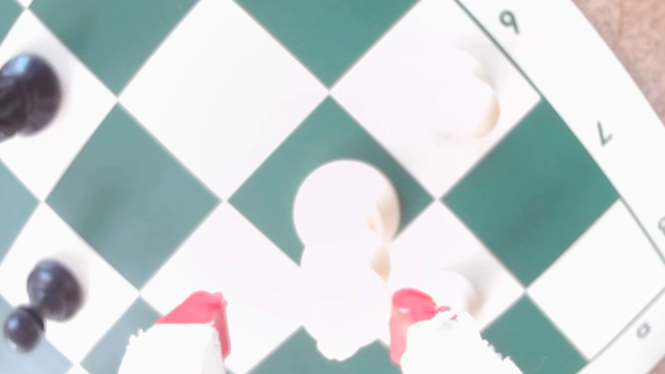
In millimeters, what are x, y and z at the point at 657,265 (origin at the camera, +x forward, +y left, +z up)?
(156, -96, -23)

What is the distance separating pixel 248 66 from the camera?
14.1cm

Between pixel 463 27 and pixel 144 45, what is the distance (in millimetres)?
77

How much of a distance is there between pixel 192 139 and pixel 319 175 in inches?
1.27

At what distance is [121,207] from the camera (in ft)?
0.498

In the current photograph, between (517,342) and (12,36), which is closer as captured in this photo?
(12,36)

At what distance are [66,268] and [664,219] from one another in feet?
0.560

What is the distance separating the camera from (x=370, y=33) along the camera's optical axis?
0.139m

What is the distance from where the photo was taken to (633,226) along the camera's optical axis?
0.153m

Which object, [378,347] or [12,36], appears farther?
[378,347]

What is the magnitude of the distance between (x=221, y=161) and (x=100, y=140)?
32 millimetres

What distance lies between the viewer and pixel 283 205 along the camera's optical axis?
0.151 metres

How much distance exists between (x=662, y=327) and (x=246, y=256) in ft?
0.424

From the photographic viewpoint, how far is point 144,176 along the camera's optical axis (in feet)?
0.489

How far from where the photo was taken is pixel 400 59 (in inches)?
5.54

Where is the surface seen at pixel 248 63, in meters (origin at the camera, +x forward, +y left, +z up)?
(0.141, 0.020, 0.029)

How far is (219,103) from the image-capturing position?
144 mm

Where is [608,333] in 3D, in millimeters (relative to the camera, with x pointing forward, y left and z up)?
(162, -83, -44)

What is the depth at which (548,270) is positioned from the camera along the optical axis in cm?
15.6

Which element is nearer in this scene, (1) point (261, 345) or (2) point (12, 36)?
(2) point (12, 36)

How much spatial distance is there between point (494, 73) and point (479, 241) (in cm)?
4.3
